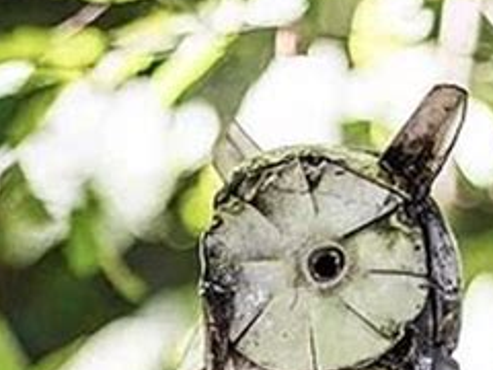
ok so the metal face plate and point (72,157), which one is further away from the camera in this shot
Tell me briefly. It's point (72,157).
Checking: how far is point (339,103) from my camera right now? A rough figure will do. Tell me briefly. Roughly 1.7m from the viewpoint.
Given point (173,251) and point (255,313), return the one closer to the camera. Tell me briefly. Point (255,313), I think.
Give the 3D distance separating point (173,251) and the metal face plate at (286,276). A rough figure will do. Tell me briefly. About 0.9m.
